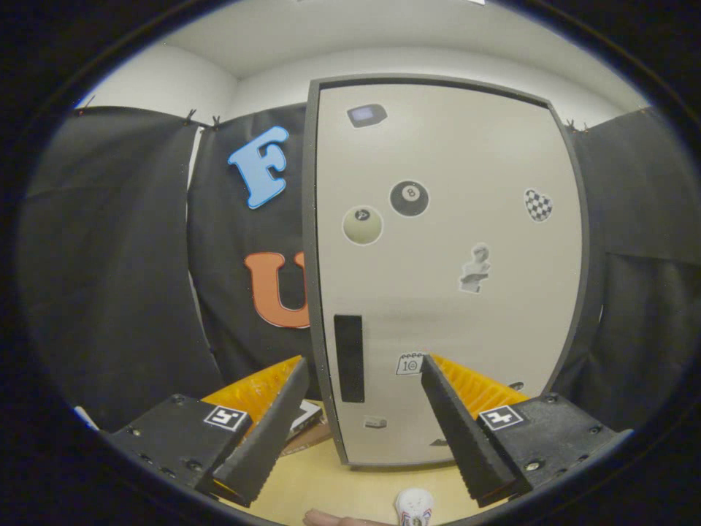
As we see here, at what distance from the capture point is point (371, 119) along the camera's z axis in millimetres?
268

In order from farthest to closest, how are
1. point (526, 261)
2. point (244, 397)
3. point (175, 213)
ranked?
point (175, 213) → point (526, 261) → point (244, 397)

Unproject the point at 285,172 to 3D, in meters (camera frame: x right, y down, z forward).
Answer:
(-0.248, -0.392, 0.810)

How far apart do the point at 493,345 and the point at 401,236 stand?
0.736 ft

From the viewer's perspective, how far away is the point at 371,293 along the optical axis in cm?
28.9

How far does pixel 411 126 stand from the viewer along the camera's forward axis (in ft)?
0.857

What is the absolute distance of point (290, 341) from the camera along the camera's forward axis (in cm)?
84.5

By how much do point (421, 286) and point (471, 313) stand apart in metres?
0.084

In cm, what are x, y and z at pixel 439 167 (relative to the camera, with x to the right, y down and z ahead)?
(11.2, -14.1, 26.3)

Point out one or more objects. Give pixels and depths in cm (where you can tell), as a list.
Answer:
- handle (348, 359)
- shoe cabinet (445, 270): 27.4 cm
- pale wooden table (318, 486)
- small white shoe (414, 506)

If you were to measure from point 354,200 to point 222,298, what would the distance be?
82.9 cm

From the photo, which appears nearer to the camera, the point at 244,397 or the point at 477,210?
the point at 244,397

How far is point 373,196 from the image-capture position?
27.9cm

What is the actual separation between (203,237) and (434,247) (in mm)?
924

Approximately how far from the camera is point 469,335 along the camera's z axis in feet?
0.905

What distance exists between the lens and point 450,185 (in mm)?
263

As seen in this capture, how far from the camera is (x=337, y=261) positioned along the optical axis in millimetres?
292
